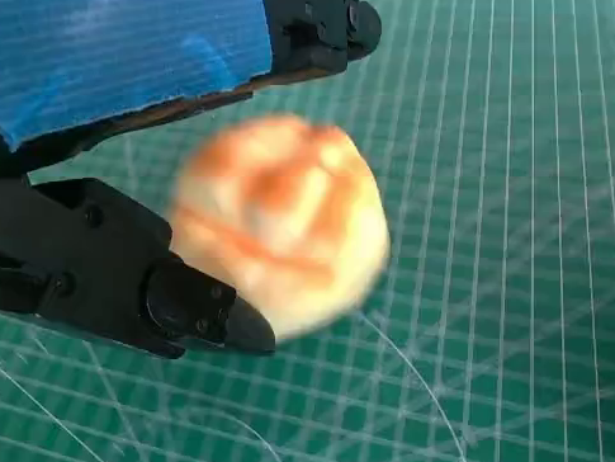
Question: How far away does the spot at pixel column 504, row 452 sit from the point where this was shot? Reply in plain English.
Answer: Seen from the camera, the spot at pixel column 504, row 452 lies at a depth of 150 millimeters.

Question: Figure out the depth difference between the spot at pixel column 597, row 218 and the closer spot at pixel column 118, row 429
Reply in plain English.
Answer: With the spot at pixel column 118, row 429 set to zero depth, the spot at pixel column 597, row 218 sits at 28 millimeters.

Question: What distance separates the spot at pixel column 169, row 165 from the camera? Reply in plain English.
Answer: From the look of it, the spot at pixel column 169, row 165 is 216 millimeters from the camera.

Question: Check whether the distance from the camera to the spot at pixel column 463, row 260 exceeds 500 millimeters.
Answer: No.

Question: The spot at pixel column 485, row 386 further away than the spot at pixel column 586, row 138?
Answer: No.

Question: Estimate, in the real 3D scene, the distance from the spot at pixel column 118, row 429 to the spot at pixel column 169, row 165. Reply in plain English.
Answer: The distance of the spot at pixel column 118, row 429 from the spot at pixel column 169, row 165 is about 109 millimeters.

